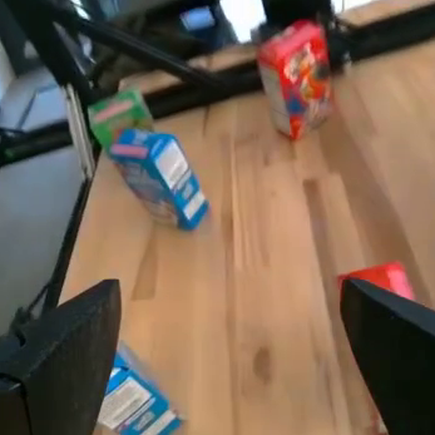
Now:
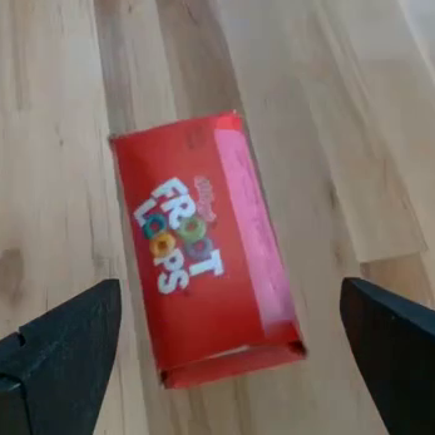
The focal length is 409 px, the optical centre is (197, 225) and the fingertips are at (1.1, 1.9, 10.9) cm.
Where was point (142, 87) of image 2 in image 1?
[340, 247]
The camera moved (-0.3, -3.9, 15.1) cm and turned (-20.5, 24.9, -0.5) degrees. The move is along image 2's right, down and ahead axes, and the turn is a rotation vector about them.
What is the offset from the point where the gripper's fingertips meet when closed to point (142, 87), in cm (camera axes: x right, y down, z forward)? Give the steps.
Match in image 1: (340, 247)
Lens distortion: small, but there's too little parallax to triangulate reliably
Depth ≈ 27.1 cm
Right of the camera = (x − centre x) × depth / focal length = (142 − 197) × 27.1 / 409 = -3.6 cm
Down from the camera = (y − centre y) × depth / focal length = (87 − 225) × 27.1 / 409 = -9.1 cm
From the fingertips = (right, down, depth) − fingertips = (-3.6, -9.1, 27.1) − (1.1, 1.9, 10.9) = (-4.7, -11.0, 16.2) cm
If I closed now, would that point be between the fingertips? no
